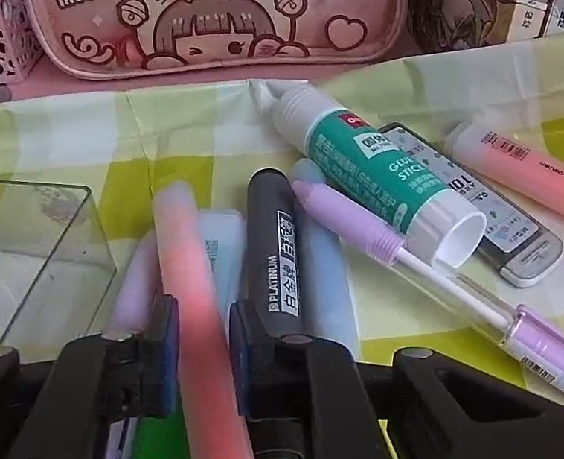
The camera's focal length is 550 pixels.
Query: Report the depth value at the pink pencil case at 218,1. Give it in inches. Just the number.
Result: 11.4
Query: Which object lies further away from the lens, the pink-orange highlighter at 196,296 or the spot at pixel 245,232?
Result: spot at pixel 245,232
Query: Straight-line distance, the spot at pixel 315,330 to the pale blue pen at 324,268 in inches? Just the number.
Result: 1.0
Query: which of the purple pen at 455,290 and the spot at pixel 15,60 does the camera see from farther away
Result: spot at pixel 15,60
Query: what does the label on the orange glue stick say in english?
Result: It's green and white; it says "GLUE STICK".
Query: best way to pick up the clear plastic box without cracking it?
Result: Grip one wall gently with low force and lift it straight up, since thin clear plastic can crack or slip.
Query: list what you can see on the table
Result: A glue stick, a black Platinum marker, several pink, purple and pale blue pens or markers, a flat case with a printed label, a clear plastic box and a pink case with a cartoon face, on a checkered cloth.
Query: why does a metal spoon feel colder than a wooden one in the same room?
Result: Metal conducts heat away from your hand faster than wood, so it feels colder at the same temperature.
